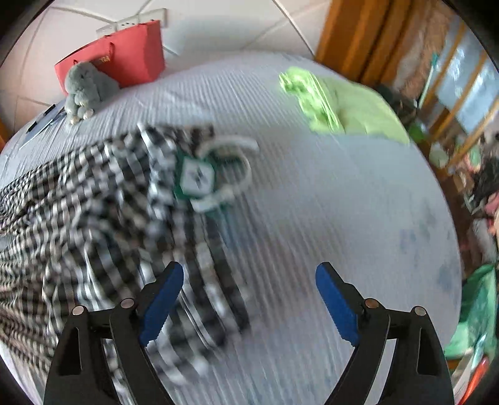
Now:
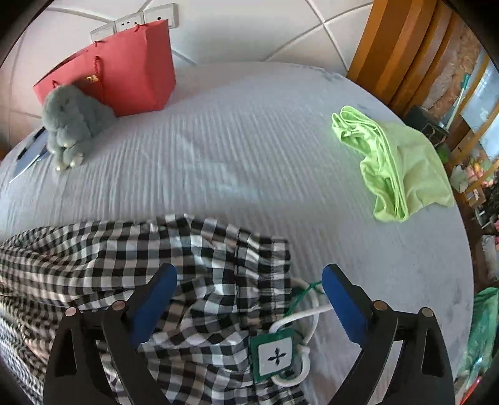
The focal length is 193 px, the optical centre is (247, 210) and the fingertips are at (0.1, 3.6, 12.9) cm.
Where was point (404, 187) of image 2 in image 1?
[337, 112]
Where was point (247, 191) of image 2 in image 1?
[208, 114]
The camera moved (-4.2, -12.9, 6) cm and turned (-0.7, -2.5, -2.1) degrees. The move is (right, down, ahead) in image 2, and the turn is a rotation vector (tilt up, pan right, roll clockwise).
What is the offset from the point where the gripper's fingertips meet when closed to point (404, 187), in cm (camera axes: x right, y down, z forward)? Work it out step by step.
In image 1: (337, 112)
Lens distortion: too large to triangulate
Depth ≈ 20.0 cm
Right of the camera ≈ 21.7 cm
Down from the camera ≈ -3.2 cm
From the fingertips = (right, down, depth) - fingertips = (21.7, -3.2, 20.0) - (0.1, 3.6, 12.9) = (21.6, -6.8, 7.1) cm
Between the fingers? no
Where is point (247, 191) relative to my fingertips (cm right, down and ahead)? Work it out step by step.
In image 1: (208, 114)
Lens distortion: too large to triangulate
Depth ≈ 19.8 cm
Right of the camera = (x - centre x) · depth / focal length = (247 - 247) · 19.8 / 193 = 0.0 cm
Down from the camera = (y - centre y) · depth / focal length = (191 - 210) · 19.8 / 193 = -1.9 cm
From the fingertips = (right, down, depth) - fingertips = (0.0, -1.9, 19.8) - (0.1, 3.6, 12.9) = (-0.1, -5.5, 6.9) cm
Between the fingers? no
